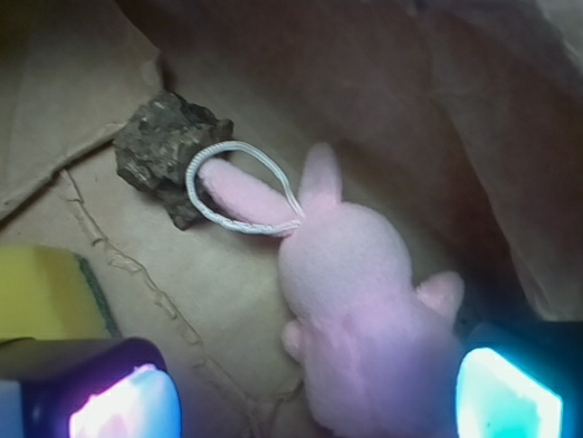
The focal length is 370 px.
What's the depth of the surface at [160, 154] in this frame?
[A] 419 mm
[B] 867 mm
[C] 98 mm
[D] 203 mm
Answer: C
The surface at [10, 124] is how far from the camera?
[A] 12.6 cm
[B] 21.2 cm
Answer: A
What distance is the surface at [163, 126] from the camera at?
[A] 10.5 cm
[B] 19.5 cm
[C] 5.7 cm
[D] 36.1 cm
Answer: A
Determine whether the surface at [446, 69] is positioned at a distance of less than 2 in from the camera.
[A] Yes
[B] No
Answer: B
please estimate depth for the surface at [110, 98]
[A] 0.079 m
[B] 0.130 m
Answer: B
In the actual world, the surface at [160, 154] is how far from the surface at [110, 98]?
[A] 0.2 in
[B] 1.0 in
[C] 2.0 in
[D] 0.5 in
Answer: C
